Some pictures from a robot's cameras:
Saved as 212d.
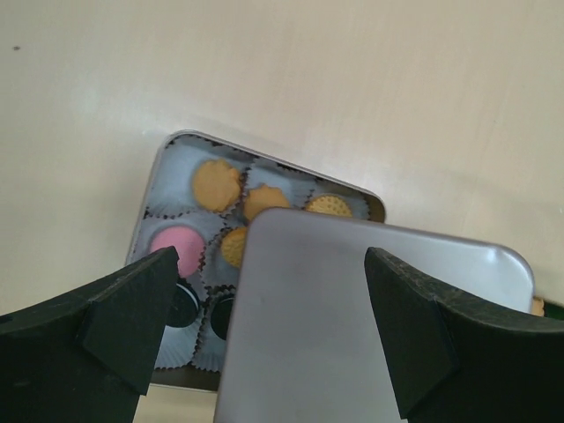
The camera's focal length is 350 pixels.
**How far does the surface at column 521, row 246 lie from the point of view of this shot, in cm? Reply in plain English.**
About 40.7cm.

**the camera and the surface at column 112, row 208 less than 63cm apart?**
Yes

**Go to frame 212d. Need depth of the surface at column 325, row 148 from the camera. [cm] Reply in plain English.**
The surface at column 325, row 148 sits about 32.0cm away.

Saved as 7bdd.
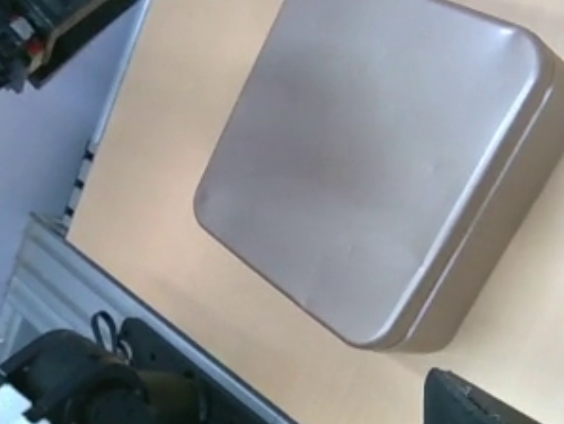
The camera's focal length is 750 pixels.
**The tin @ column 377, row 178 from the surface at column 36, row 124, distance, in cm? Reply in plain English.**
My estimate is 40.9cm.

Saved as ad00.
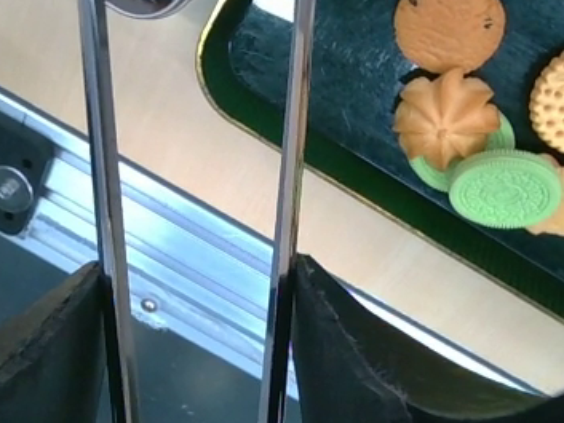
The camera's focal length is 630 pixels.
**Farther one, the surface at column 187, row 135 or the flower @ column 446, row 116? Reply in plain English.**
The surface at column 187, row 135 is deeper.

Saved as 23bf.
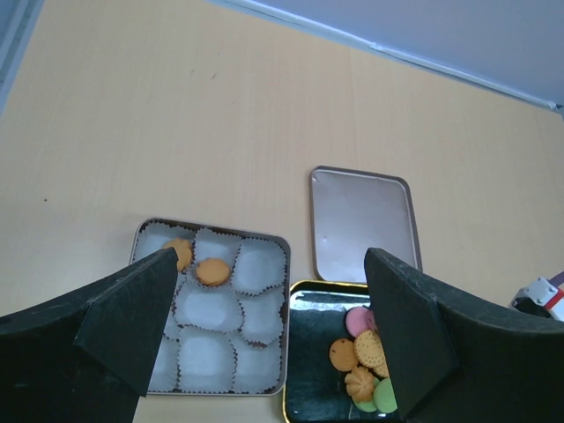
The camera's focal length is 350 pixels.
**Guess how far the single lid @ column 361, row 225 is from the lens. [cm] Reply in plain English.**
Its depth is about 53.9cm.

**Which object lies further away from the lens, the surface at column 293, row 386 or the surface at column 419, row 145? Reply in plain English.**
Looks like the surface at column 419, row 145.

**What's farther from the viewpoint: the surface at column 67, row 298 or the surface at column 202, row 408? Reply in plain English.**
That would be the surface at column 202, row 408.

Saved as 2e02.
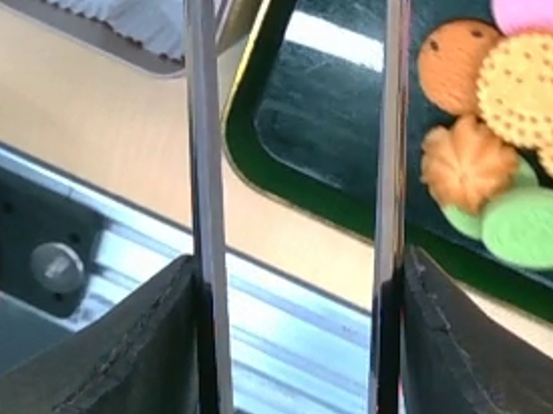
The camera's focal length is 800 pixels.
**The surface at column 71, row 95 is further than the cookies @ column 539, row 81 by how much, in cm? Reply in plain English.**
The surface at column 71, row 95 is farther by 8.8cm.

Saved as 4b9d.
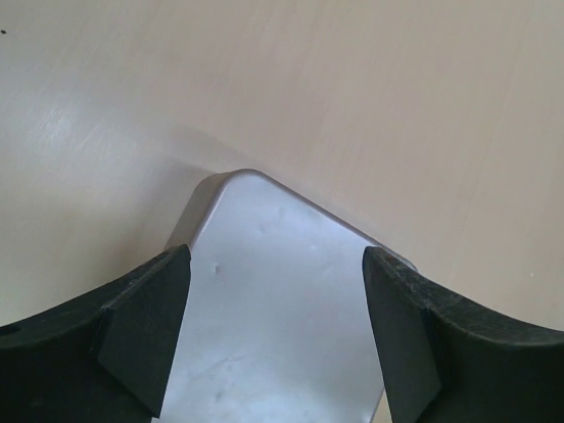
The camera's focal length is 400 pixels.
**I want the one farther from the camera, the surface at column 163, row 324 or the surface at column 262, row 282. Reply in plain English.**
The surface at column 262, row 282 is deeper.

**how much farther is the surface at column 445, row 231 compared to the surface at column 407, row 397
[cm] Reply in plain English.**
It's 32.3cm farther away.

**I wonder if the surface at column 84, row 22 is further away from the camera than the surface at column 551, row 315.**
No

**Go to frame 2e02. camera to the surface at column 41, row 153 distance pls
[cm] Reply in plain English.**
It's about 41.5cm away.

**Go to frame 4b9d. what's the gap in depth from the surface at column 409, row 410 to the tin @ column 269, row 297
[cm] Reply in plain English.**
My estimate is 16.5cm.

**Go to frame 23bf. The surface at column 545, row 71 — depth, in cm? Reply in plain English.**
About 76.9cm from the camera.

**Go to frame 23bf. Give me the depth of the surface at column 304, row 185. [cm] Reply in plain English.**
Maybe 53.1cm.

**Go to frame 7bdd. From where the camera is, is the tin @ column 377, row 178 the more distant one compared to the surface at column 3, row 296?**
No

